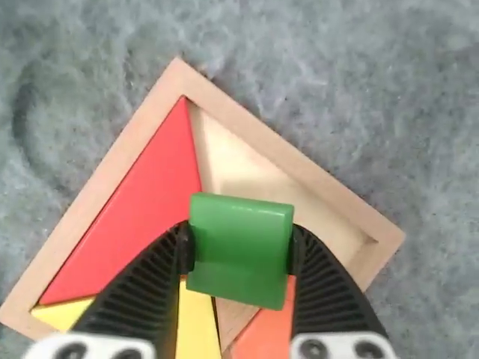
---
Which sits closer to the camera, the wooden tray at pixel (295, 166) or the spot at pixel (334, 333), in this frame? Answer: The spot at pixel (334, 333).
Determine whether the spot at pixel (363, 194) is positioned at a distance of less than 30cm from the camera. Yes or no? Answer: Yes.
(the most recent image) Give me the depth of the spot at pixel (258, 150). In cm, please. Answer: Around 14cm.
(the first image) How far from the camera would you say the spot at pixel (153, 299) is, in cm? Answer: Around 9cm.
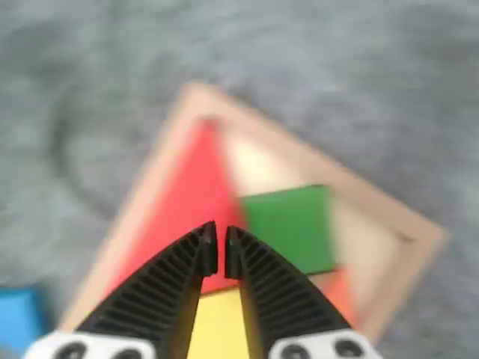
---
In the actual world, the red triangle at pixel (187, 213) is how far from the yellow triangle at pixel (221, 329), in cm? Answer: Around 5cm.
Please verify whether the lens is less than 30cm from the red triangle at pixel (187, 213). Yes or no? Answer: Yes.
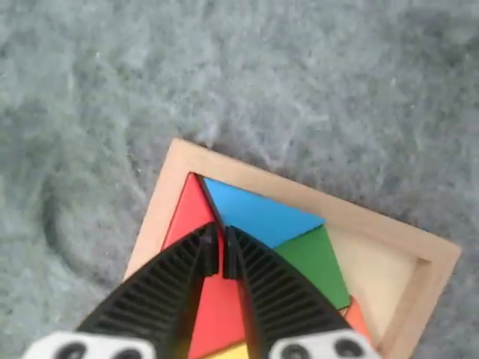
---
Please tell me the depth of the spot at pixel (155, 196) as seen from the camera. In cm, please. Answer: Around 13cm.
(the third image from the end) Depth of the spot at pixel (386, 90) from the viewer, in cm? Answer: Around 15cm.
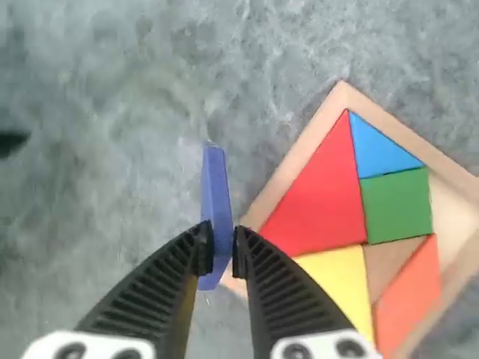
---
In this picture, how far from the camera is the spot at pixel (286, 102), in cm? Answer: Around 18cm.
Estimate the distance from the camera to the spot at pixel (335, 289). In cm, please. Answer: Around 18cm.
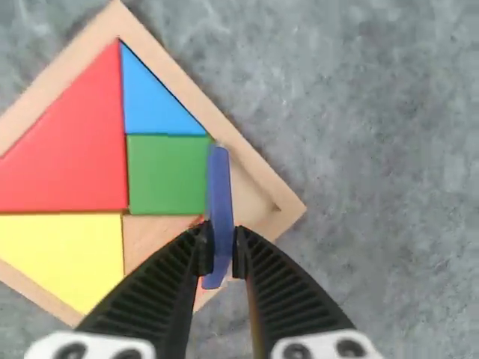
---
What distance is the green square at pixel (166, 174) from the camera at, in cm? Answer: Around 15cm.
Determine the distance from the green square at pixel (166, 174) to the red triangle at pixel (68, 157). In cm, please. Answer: Around 4cm.
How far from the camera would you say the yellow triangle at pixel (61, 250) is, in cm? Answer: Around 15cm.
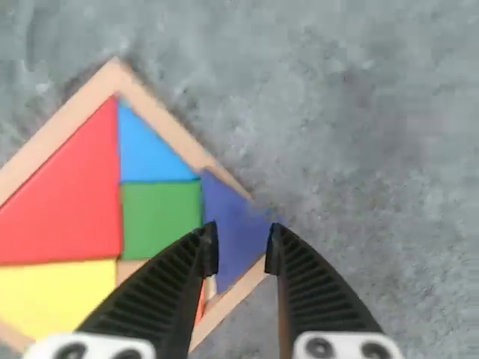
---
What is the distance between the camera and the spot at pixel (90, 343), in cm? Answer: Around 7cm.
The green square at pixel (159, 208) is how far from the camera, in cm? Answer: Around 16cm.
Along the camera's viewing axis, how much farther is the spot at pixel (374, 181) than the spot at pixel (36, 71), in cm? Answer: Around 5cm.
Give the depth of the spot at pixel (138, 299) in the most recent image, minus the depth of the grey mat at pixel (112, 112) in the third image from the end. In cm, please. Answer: -9cm.
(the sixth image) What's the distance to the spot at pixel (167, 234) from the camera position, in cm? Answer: Around 16cm.
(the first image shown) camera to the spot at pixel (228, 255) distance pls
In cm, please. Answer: Around 12cm.
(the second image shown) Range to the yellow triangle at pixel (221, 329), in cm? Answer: Around 14cm.
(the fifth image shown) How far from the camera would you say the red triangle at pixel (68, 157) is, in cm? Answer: Around 14cm.
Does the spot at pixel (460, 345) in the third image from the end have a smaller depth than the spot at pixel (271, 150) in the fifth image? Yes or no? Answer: No.
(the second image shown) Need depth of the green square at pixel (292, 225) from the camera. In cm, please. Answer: Around 14cm.
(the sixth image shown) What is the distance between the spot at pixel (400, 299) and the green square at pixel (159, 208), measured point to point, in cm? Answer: Around 16cm.
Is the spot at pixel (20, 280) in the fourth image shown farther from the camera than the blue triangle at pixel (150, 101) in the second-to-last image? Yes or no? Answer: Yes.
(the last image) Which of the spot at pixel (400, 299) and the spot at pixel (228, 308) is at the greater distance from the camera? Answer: The spot at pixel (400, 299).
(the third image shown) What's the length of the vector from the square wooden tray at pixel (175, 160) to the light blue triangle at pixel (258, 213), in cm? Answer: Around 4cm.
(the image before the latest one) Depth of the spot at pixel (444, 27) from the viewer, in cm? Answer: Around 17cm.
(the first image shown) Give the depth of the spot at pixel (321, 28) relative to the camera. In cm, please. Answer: Around 14cm.
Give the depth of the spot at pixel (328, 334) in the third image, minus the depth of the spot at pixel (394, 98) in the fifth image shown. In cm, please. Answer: -9cm.
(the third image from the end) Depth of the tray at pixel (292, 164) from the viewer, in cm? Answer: Around 17cm.
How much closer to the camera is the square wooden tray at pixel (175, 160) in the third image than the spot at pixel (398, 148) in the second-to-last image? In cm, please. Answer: 5cm.
